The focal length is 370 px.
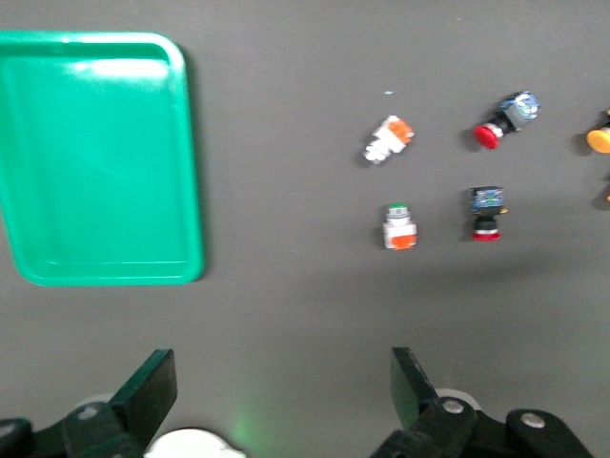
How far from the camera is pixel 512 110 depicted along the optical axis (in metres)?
0.476

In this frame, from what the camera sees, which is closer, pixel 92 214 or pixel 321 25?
pixel 321 25

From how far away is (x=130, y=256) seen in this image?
0.550 m

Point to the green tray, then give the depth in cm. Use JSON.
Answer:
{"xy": [95, 157], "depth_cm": 50.8}

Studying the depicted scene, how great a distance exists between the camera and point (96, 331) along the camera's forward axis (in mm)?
587

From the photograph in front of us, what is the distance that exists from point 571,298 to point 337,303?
37.8 centimetres

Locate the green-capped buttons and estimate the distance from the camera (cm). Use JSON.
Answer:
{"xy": [399, 229], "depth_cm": 52.0}

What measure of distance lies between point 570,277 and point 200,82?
0.625 meters

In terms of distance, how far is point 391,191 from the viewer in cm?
53.4

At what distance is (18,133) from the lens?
0.495 m

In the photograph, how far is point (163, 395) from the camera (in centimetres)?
13.9

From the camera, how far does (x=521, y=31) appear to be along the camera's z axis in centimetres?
47.5

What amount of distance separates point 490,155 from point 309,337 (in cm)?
38.7

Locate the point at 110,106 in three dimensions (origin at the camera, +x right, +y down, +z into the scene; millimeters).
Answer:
(-264, -169, 488)

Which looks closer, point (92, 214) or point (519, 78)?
point (519, 78)

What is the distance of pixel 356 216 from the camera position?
0.543 meters

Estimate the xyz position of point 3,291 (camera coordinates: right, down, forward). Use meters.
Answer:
(-0.469, 0.090, 0.564)

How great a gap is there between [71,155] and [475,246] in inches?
23.56

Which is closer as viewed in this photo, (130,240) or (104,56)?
(104,56)
